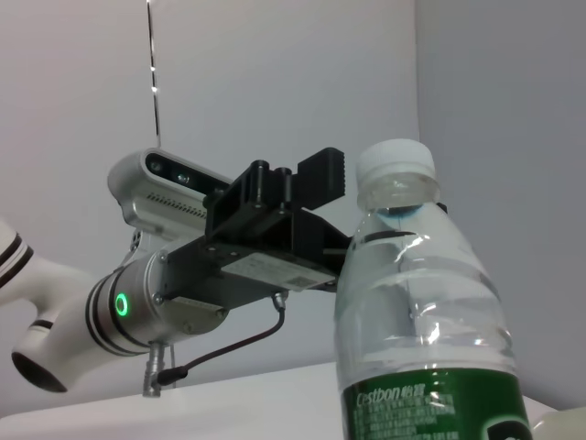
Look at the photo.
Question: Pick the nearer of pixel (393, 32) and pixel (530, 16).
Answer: Pixel (530, 16)

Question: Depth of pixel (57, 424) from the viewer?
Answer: 24.8 inches

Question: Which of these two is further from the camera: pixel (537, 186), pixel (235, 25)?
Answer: Pixel (235, 25)

